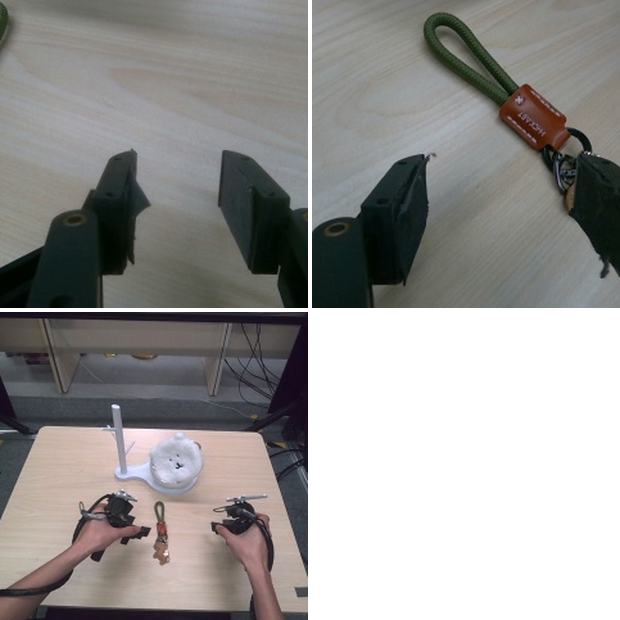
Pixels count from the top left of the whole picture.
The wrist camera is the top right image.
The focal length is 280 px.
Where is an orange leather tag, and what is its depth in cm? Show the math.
Pixel: (532, 118)
Edges: (510, 98), (563, 144)
Apparent span = sqrt((563 - 510)^2 + (144 - 98)^2) = 70 px
Real span: about 3.8 cm
Distance from the camera = focal length * real span / apparent span = 280 * 3.8 / 70 = 15.2 cm
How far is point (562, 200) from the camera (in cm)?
15.1
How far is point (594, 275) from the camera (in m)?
0.142
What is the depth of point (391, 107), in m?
0.147
